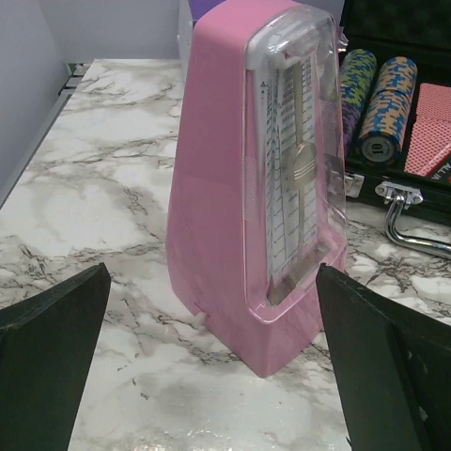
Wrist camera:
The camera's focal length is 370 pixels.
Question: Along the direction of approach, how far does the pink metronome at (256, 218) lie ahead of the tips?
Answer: 3.0 cm

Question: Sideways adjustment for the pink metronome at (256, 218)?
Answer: Right 2.0 cm

